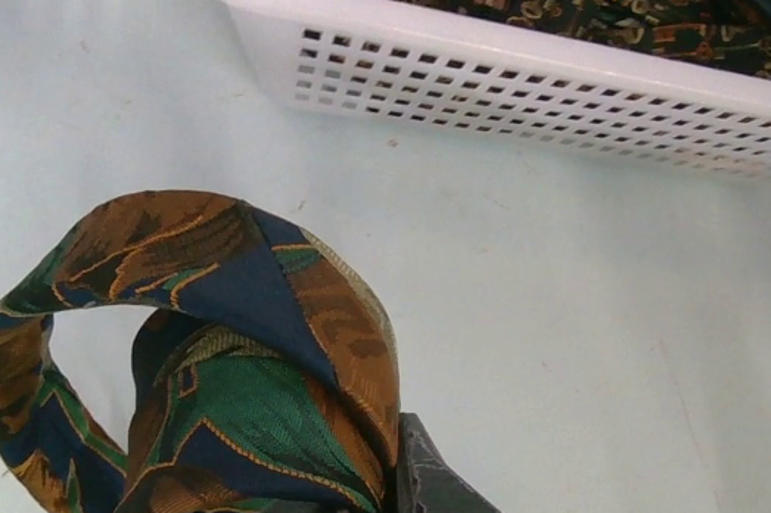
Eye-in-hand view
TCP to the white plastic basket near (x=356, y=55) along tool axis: 5.9 inches
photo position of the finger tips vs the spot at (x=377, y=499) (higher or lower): Higher
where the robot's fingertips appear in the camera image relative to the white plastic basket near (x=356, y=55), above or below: Below
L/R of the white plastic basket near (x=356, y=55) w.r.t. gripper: Left
